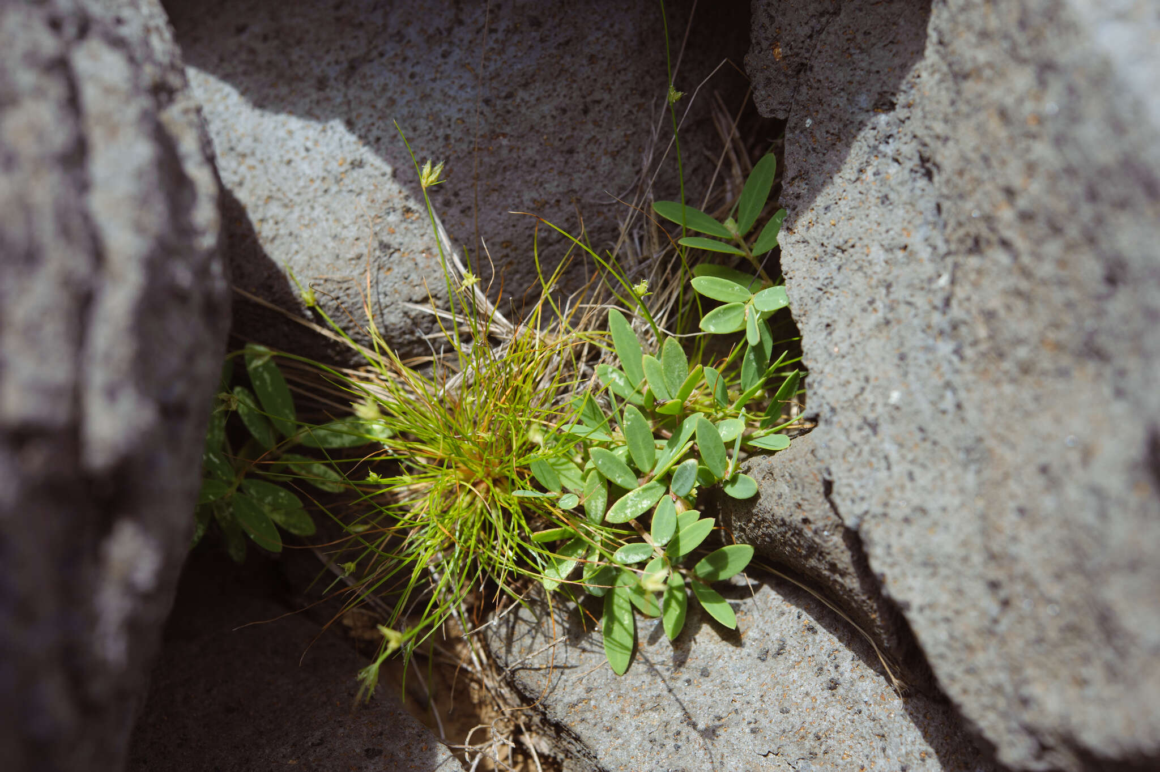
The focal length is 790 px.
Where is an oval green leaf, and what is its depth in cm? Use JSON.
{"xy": [271, 388], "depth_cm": 32.1}
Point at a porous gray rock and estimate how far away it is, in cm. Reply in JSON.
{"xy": [728, 691], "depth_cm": 29.0}
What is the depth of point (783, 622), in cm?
29.5
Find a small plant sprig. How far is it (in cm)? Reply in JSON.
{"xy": [266, 458], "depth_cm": 32.6}
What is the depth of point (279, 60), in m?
0.338
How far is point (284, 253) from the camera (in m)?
0.327
